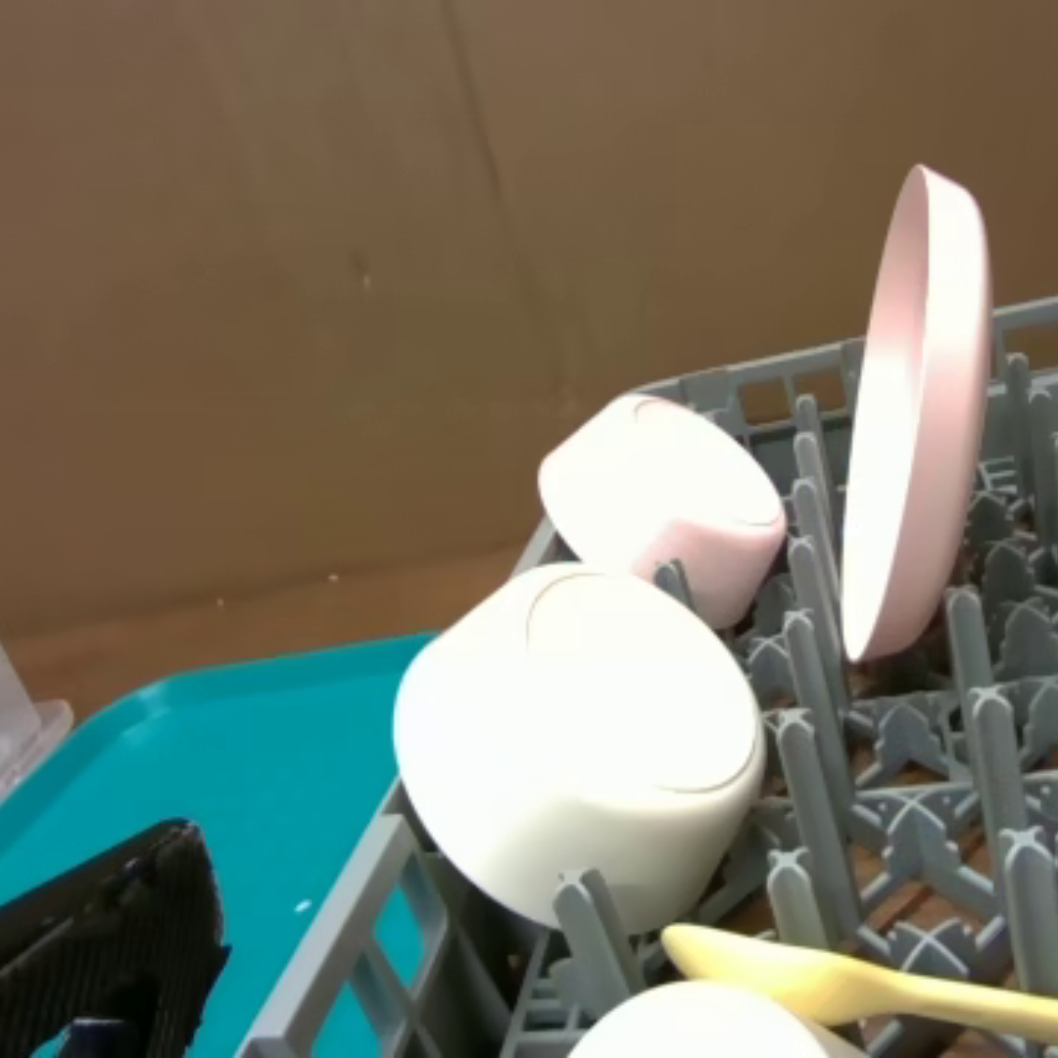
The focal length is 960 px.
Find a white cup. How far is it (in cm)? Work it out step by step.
Location: (580, 750)
Endpoints: (431, 647), (727, 844)
Size in the image = √((727 − 431)² + (844 − 647)²) = 356 px
True size ≈ 10.2 cm
Distance = focal length × true size / size in the image = 960 × 10.2 / 356 = 27.5 cm
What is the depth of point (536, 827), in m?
0.25
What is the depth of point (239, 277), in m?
0.61
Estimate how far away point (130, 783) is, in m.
0.51
